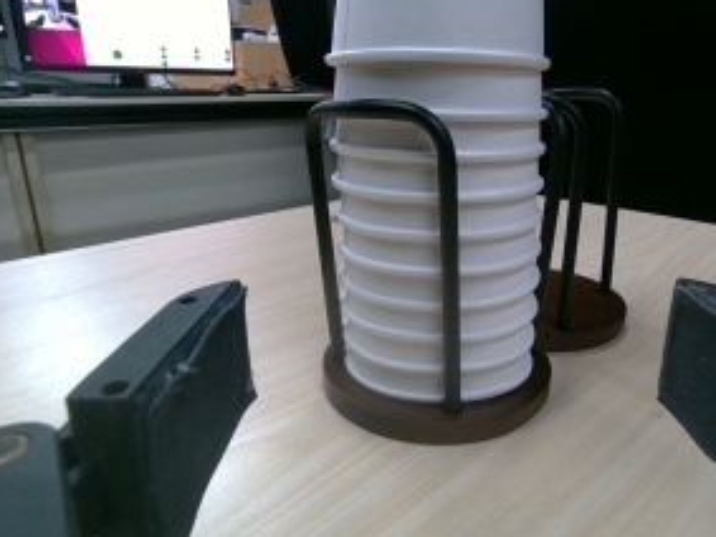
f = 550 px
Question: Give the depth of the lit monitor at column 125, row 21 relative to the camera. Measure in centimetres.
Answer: 167.7

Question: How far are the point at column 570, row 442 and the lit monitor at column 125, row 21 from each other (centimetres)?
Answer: 183.4

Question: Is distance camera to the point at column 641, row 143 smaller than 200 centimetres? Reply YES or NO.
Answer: YES

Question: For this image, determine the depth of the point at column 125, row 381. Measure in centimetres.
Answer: 7.0

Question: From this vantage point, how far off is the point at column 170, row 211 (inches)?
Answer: 60.6

